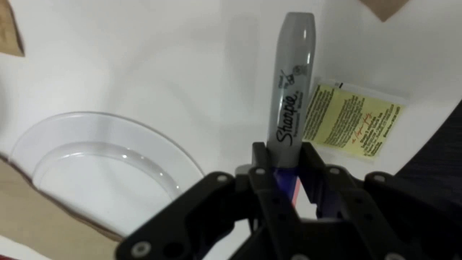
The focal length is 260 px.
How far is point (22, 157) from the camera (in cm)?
22.5
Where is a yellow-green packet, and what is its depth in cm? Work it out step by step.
Location: (354, 121)
Endpoints: (343, 151), (360, 93)
Size in the image = √((360 − 343)² + (151 − 93)²) = 60 px
Real size ≈ 4.8 cm
Depth = focal length × real size ÷ size in the image = 260 × 4.8 ÷ 60 = 20.8 cm
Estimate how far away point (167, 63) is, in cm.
18.2
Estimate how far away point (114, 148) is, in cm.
21.5
